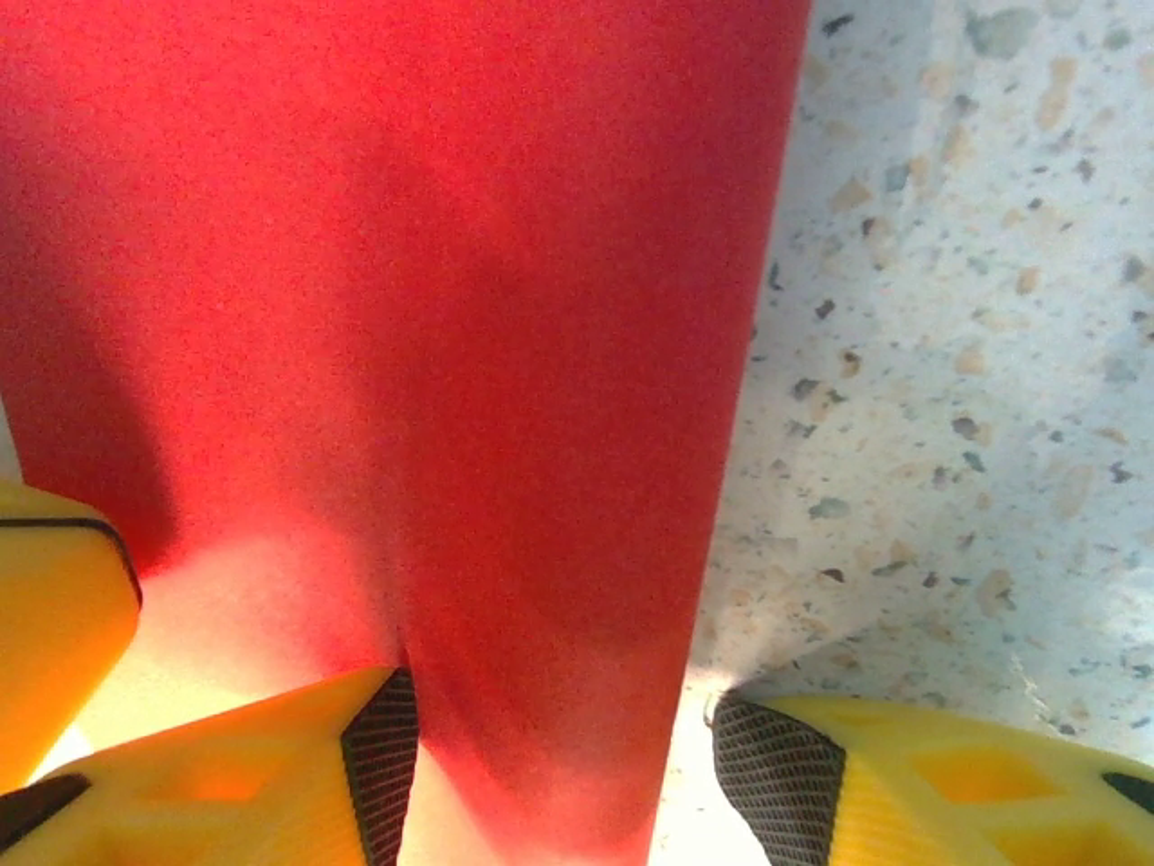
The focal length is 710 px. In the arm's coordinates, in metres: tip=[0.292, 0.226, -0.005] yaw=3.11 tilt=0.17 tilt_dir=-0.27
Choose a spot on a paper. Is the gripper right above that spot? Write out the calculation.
Paper: at (417, 361)
Spot straight below the gripper: (590, 702)
Gap right in the image ≈ -0.017 m
Gap up in the image ≈ 0.048 m
Image right, in the arm's axes = (cos(yaw), sin(yaw)) = (cos(3.11), sin(3.11)) = (-1.000, 0.032)
Image up, in the arm's axes = (-sin(yaw), cos(yaw)) = (-0.032, -1.000)
Move = gap right × image right + gap up × image up = -0.017 × (-1.000, 0.032) + 0.048 × (-0.032, -1.000) = (0.015, -0.049) m
New position = tip + move = (0.292, 0.226) + (0.015, -0.049) = (0.307, 0.177) m
Length of the move = √(0.015² + (-0.049)²) = 0.051 m
Lined up (within 0.02 m)? 0.051 ≥ 0.02, so no
